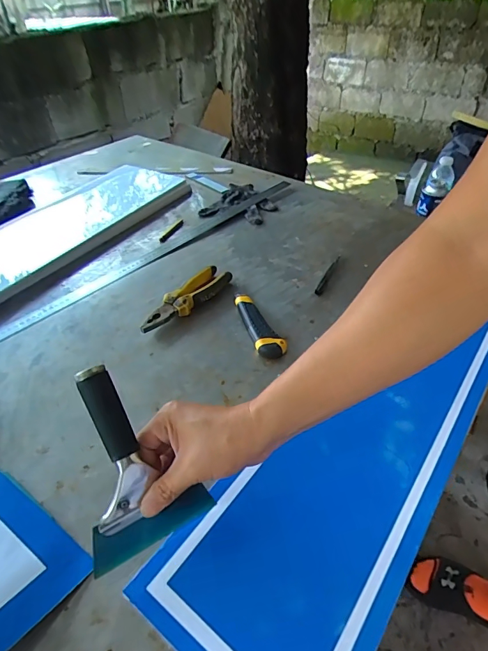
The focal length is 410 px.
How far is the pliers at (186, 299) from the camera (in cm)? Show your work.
Opposite edges: (141, 331), (230, 272)
Actual span across the view ~ 17.8 cm
Apparent span = sqrt((230 - 141)**2 + (331 - 272)**2) = 107 px
Distance = focal length * actual span / apparent span = 410 * 17.8 / 107 = 68.2 cm
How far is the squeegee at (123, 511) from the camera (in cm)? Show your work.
Opposite edges: (74, 376), (172, 532)
Actual span across the view ~ 17.1 cm
Apparent span = sqrt((172 - 74)**2 + (532 - 376)**2) = 184 px
Distance = focal length * actual span / apparent span = 410 * 17.1 / 184 = 38.1 cm
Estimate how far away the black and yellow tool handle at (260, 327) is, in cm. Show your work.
Opposite edges: (234, 298), (282, 356)
Actual span across the view ~ 11.7 cm
Apparent span = sqrt((282 - 234)**2 + (356 - 298)**2) = 75 px
Distance = focal length * actual span / apparent span = 410 * 11.7 / 75 = 64.0 cm
